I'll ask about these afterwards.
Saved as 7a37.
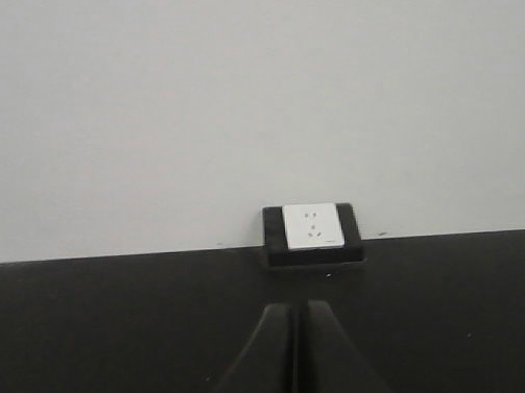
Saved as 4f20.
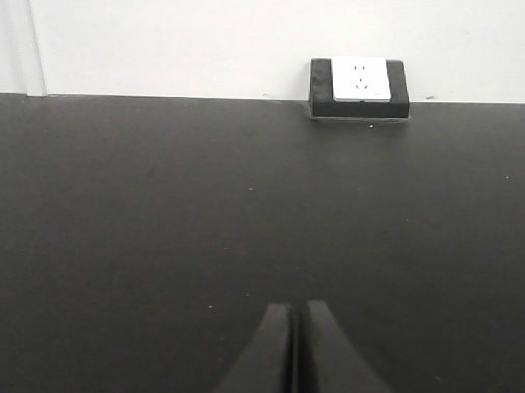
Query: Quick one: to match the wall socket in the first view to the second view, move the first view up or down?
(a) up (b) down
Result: a
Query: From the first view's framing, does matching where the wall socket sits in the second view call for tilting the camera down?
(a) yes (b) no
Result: a
